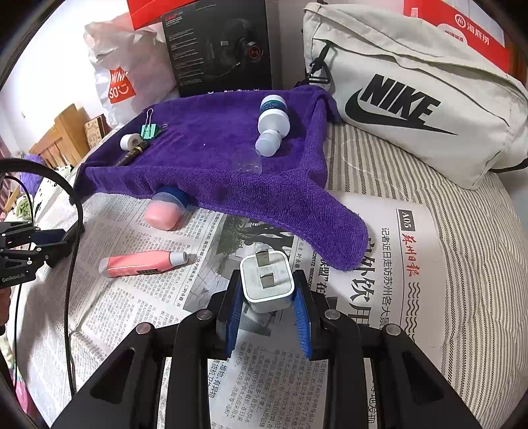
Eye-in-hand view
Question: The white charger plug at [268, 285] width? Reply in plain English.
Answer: My estimate is 26 millimeters.

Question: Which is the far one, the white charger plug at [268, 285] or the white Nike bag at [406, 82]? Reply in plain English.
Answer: That would be the white Nike bag.

